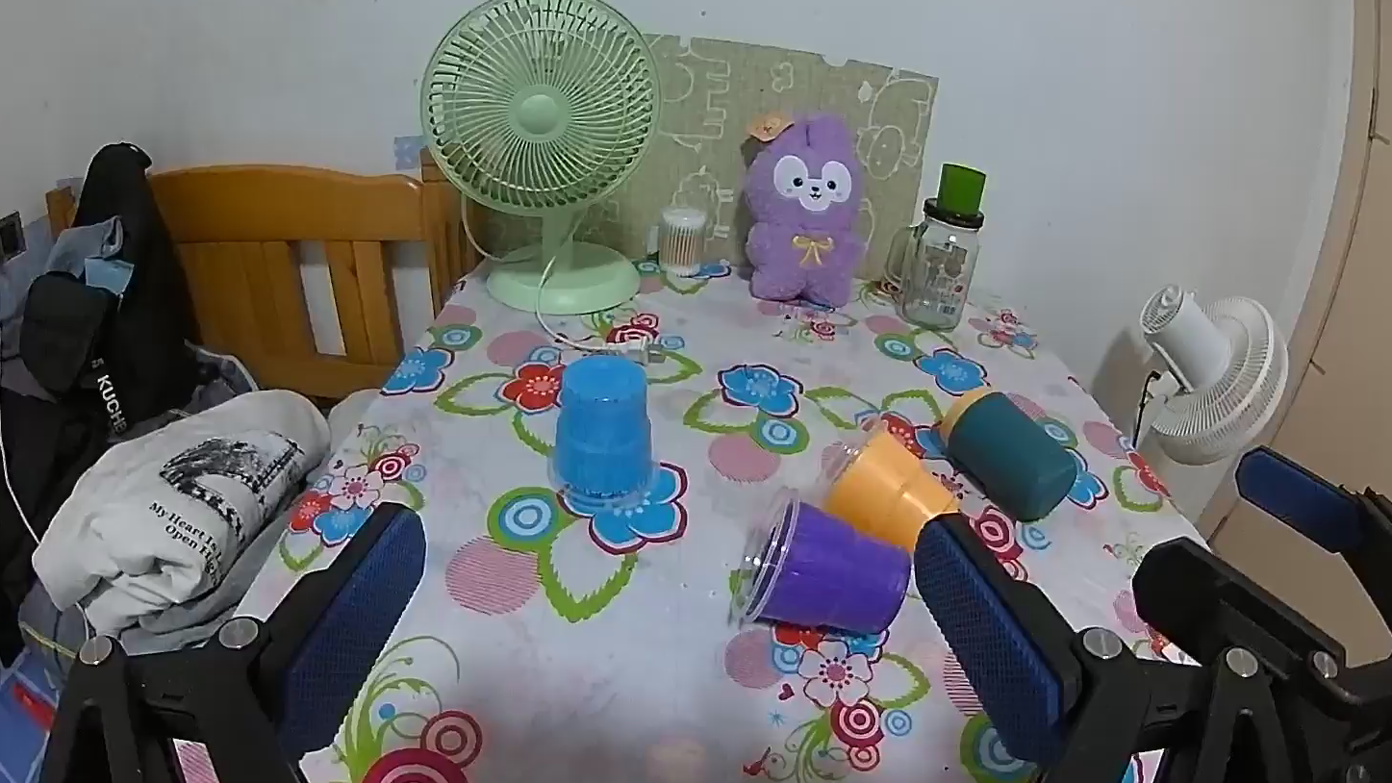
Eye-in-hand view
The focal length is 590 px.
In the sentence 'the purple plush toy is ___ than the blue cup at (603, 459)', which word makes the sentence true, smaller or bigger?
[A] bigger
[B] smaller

[A] bigger

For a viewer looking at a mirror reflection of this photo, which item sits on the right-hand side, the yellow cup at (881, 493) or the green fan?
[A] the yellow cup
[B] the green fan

[B] the green fan

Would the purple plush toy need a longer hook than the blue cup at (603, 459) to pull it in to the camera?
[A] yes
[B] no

[A] yes

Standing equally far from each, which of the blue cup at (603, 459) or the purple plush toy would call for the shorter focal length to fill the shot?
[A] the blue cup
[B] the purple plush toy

[B] the purple plush toy

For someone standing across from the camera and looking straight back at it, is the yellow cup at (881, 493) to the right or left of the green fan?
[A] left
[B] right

[A] left

